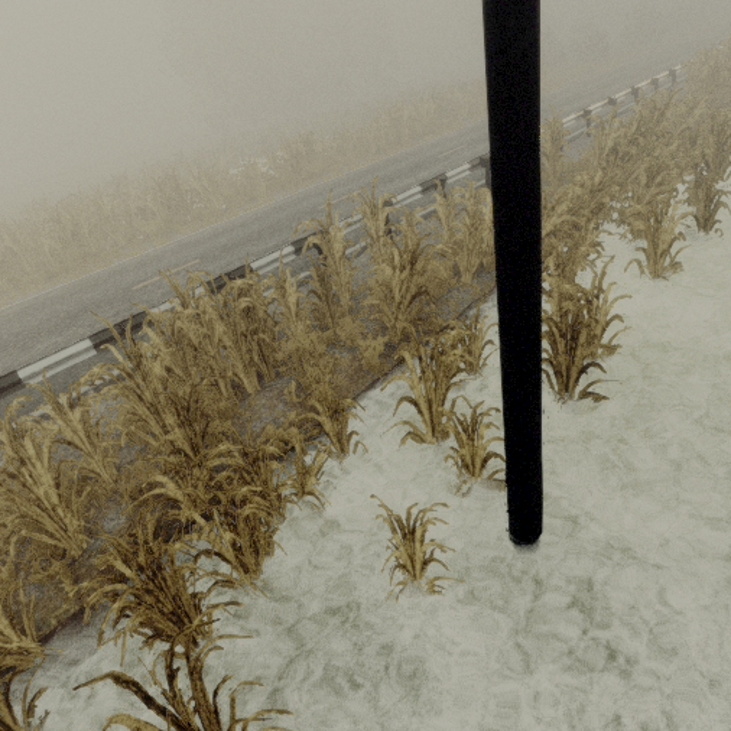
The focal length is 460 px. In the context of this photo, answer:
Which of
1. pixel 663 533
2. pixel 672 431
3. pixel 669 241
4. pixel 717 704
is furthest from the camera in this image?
pixel 669 241

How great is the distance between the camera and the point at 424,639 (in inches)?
162

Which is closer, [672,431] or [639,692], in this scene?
[639,692]

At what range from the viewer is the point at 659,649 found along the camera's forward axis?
378 centimetres

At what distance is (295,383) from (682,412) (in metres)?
4.76

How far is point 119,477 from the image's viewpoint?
5.59 m

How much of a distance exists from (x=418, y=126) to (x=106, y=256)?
1716cm

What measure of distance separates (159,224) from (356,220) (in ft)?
32.9

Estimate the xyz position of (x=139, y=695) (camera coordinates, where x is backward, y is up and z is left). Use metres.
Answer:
(-2.66, -1.77, 1.23)

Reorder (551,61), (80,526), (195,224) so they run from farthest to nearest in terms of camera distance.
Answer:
(551,61), (195,224), (80,526)

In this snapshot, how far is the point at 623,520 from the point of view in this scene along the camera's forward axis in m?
4.69

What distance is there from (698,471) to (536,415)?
2813 millimetres

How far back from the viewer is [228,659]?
4262mm

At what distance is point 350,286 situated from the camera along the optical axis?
7.71 metres

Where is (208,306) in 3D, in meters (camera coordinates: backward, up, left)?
(-5.80, 0.77, 2.00)

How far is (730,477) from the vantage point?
487 cm

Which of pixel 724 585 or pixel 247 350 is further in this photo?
pixel 247 350

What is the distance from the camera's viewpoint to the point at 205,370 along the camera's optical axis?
605 cm

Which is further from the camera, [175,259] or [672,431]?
[175,259]

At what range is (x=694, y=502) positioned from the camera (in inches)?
186

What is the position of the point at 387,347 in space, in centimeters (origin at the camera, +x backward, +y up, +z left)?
(-704, 31, -33)

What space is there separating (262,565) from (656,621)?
335cm
